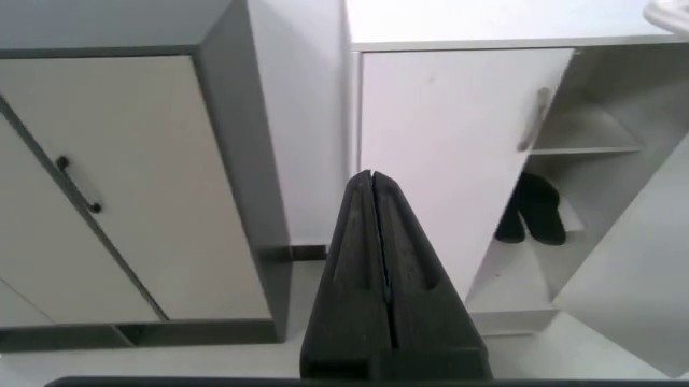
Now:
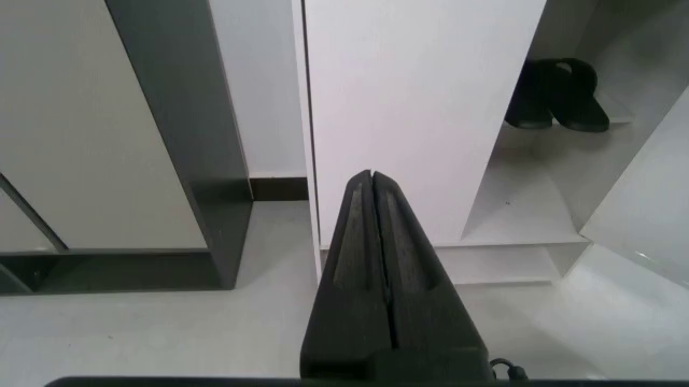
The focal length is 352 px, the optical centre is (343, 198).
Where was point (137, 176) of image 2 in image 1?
[229, 278]
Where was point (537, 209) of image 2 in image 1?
[520, 280]
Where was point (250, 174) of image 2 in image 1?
[291, 242]
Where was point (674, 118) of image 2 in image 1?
[609, 241]
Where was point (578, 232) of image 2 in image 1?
[550, 302]
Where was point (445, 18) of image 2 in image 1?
[448, 200]
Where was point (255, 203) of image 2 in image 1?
[294, 263]
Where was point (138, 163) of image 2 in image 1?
[232, 271]
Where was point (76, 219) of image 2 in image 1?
[179, 302]
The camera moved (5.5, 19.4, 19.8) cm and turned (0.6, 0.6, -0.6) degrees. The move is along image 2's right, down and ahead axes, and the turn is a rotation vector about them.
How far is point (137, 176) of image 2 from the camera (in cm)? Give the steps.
Same point in image 1: (229, 278)
Lens distortion: small
Corrected for the turn = (229, 278) rotated by (-0.6, -0.6, 0.6) degrees = (224, 281)
Parallax in y = 281 − 176 = 105 px
Pixels from centre = 281 − 198 = 83 px
Depth = (focal length × move down − pixels from centre × move ahead) ÷ parallax = (352 × 19.4 − 83 × 19.8) ÷ 105 = (6828.8 − 1643.4) ÷ 105 = 5185.4 ÷ 105 = 49.4 cm
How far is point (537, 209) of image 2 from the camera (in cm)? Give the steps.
Same point in image 1: (520, 280)
Lens distortion: small
Corrected for the turn = (520, 280) rotated by (-0.6, -0.6, 0.6) degrees = (515, 285)
Parallax in y = 285 − 209 = 76 px
Pixels from centre = 285 − 198 = 87 px
Depth = (focal length × move down − pixels from centre × move ahead) ÷ parallax = (352 × 19.4 − 87 × 19.8) ÷ 76 = (6828.8 − 1722.6) ÷ 76 = 5106.2 ÷ 76 = 67.2 cm
